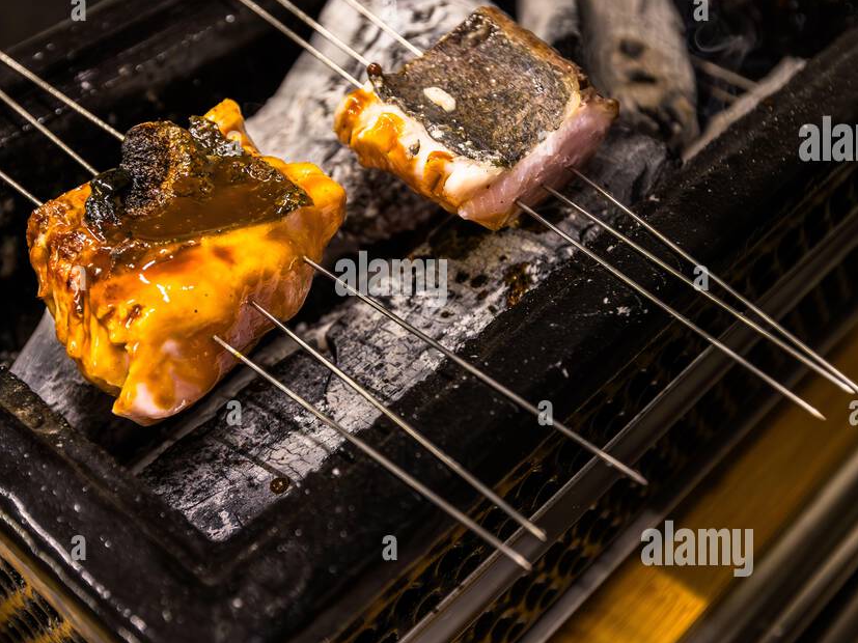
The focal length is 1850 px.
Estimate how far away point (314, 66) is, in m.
0.724
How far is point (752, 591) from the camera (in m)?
0.706
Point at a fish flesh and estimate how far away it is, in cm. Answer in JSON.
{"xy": [477, 119], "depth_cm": 63.7}
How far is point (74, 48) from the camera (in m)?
0.673
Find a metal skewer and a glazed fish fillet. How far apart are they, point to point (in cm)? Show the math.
Metal skewer: pixel (486, 379), depth ≈ 56.2 cm
Glazed fish fillet: pixel (180, 257), depth ≈ 58.3 cm
Difference across the image ≈ 10.3 cm
Depth difference = 58.3 - 56.2 = 2.1 cm
Total distance = √(difference across the image² + depth difference²) = √(10.3² + 2.1²) = 10.5 cm
